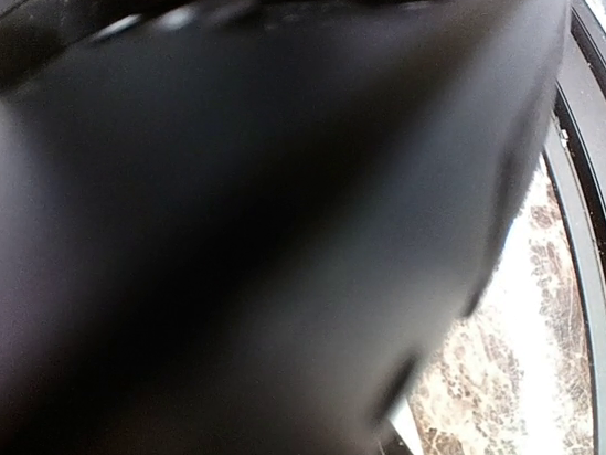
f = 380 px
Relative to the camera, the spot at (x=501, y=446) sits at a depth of 10.7 centimetres.
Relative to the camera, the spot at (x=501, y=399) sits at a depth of 11.1 centimetres.
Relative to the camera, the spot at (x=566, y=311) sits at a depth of 11.0 centimetres.
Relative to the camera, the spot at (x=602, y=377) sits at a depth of 10.1 centimetres.
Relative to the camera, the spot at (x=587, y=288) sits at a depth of 10.9 centimetres.
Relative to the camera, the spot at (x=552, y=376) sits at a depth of 10.7 centimetres.
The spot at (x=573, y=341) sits 10.7 centimetres from the camera.
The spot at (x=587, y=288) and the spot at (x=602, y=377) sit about 3.4 centimetres from each other.
